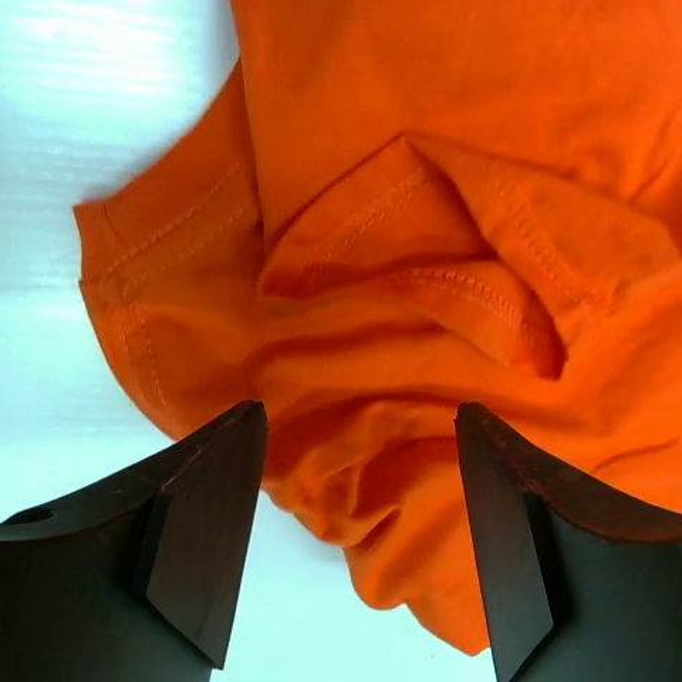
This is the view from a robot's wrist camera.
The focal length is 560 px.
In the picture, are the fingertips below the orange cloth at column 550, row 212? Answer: Yes
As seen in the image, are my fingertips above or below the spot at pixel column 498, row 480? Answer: Above
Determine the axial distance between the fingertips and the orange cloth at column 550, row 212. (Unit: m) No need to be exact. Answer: Around 0.06m
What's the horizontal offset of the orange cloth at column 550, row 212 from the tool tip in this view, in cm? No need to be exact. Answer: Right: 6cm
